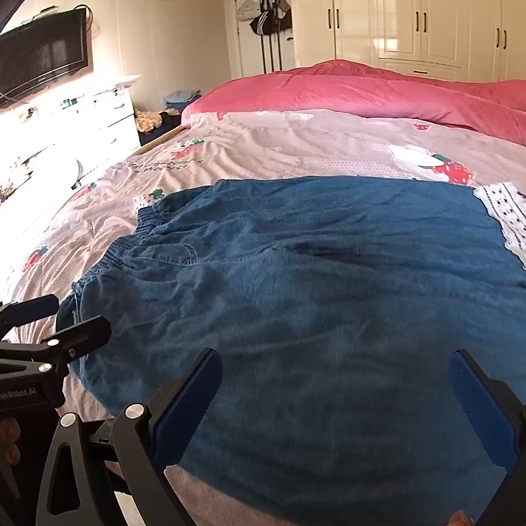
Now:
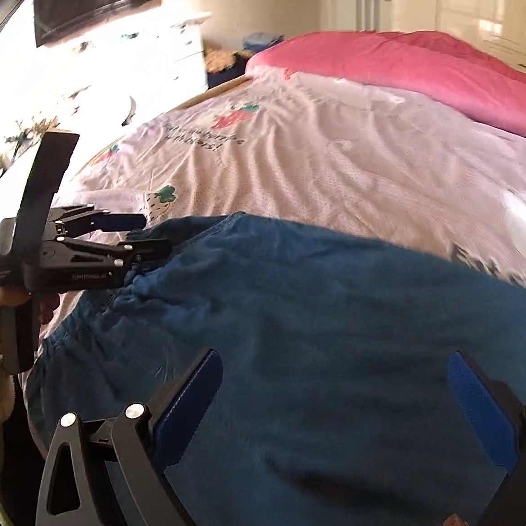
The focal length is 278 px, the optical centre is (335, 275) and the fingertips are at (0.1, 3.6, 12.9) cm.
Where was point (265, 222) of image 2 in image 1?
[239, 182]
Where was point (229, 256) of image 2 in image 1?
[222, 198]
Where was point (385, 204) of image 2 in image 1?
[311, 168]
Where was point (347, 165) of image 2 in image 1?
[281, 157]
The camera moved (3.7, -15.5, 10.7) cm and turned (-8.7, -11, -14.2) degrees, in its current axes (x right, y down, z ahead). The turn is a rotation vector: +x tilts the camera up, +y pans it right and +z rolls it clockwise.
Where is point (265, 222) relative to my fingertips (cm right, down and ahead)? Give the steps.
Same point in image 1: (239, 182)
Lens distortion: too large to triangulate
Estimated depth ≈ 23.1 cm
Right of the camera ≈ -6.1 cm
Down from the camera ≈ -4.6 cm
From the fingertips = (right, down, depth) - fingertips = (-6.1, -4.6, 23.1) - (0.1, 3.6, 12.9) = (-6.2, -8.2, 10.2) cm
If I closed now, would that point be between the fingertips? no
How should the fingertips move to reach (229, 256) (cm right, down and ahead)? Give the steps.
Same point in image 1: (222, 198)
Lens distortion: too large to triangulate
Estimated depth ≈ 21.1 cm
Right of the camera ≈ -8.5 cm
Down from the camera ≈ -1.5 cm
From the fingertips = (right, down, depth) - fingertips = (-8.5, -1.5, 21.1) - (0.1, 3.6, 12.9) = (-8.6, -5.1, 8.2) cm
If I closed now, would that point be between the fingertips? no
